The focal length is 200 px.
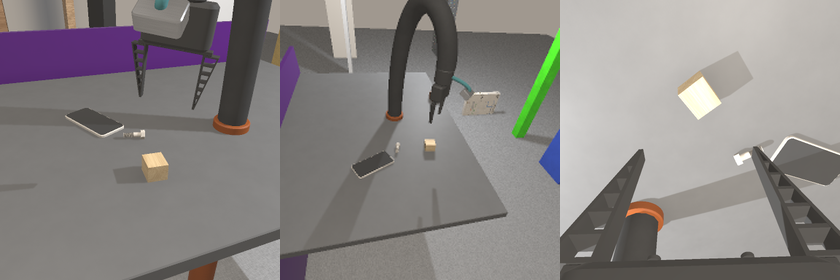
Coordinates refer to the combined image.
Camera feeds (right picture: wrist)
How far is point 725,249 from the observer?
514mm

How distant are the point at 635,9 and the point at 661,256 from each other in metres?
0.52

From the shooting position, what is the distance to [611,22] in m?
0.24

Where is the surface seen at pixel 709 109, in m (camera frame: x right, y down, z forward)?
(0.013, -0.041, 0.271)

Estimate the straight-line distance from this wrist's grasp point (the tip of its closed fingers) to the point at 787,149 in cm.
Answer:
25.0

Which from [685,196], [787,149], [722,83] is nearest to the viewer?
[722,83]

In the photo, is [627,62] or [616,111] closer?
[627,62]

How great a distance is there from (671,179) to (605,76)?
0.671ft

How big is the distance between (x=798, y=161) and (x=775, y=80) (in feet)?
0.55

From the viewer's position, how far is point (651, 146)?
33.1cm

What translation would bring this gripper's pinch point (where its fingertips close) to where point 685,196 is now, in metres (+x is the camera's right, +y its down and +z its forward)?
(-0.027, 0.103, 0.239)

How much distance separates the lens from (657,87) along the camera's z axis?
282 mm

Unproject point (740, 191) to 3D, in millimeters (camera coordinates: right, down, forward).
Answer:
(84, 105, 409)

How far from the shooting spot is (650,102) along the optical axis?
0.959 ft

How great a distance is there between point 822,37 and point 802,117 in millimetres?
119

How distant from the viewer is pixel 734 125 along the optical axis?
0.33m

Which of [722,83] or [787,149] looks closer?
[722,83]

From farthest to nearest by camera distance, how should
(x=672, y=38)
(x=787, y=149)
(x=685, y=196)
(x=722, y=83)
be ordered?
(x=685, y=196) → (x=787, y=149) → (x=722, y=83) → (x=672, y=38)

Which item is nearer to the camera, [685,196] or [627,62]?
[627,62]

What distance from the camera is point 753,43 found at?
26.6cm

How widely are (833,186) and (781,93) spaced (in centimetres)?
27.0

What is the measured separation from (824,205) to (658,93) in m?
0.45

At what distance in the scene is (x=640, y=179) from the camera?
0.36 metres

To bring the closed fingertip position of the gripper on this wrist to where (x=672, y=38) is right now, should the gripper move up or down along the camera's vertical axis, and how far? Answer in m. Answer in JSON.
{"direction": "up", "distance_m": 0.139}

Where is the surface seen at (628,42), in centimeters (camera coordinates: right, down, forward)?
(-9.0, -12.2, 24.9)

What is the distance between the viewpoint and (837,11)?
10.13 inches

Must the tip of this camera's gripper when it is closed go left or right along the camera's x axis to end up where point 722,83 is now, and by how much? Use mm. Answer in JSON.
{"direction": "right", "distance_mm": 34}
